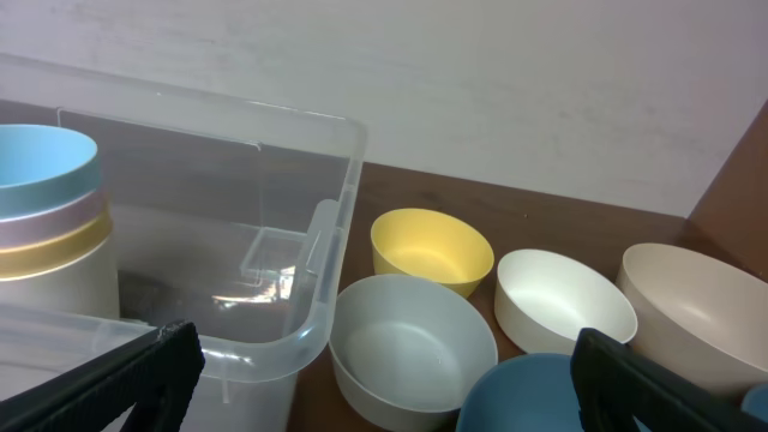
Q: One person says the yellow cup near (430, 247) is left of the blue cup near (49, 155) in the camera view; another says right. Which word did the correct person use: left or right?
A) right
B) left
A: A
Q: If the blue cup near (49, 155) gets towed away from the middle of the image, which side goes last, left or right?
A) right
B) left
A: A
